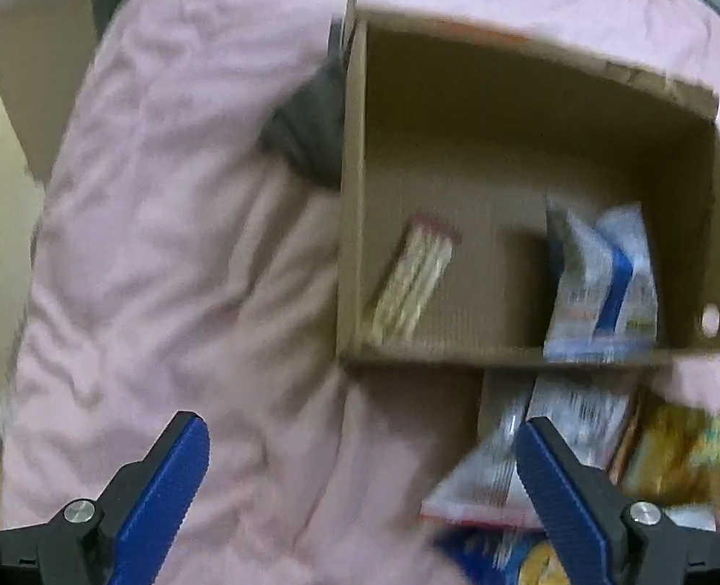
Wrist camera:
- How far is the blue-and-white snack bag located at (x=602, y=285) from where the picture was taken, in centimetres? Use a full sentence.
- In camera coordinates, the blue-and-white snack bag located at (x=602, y=285) has a depth of 26.2 cm.
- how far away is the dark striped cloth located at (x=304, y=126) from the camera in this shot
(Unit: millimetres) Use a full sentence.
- The dark striped cloth located at (x=304, y=126) is at a depth of 333 mm.
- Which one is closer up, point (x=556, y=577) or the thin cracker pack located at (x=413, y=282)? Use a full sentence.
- In this photo, of point (x=556, y=577) and the thin cracker pack located at (x=413, y=282), the one closer to the camera is point (x=556, y=577).
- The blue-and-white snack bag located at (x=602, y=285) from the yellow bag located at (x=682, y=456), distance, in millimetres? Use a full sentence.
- The Euclidean distance from the blue-and-white snack bag located at (x=602, y=285) to the yellow bag located at (x=682, y=456) measures 127 mm.
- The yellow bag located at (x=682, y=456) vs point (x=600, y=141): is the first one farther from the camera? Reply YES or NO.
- NO
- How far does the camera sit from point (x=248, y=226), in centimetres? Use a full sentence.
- The z-distance from the camera to point (x=248, y=226) is 30.5 cm.
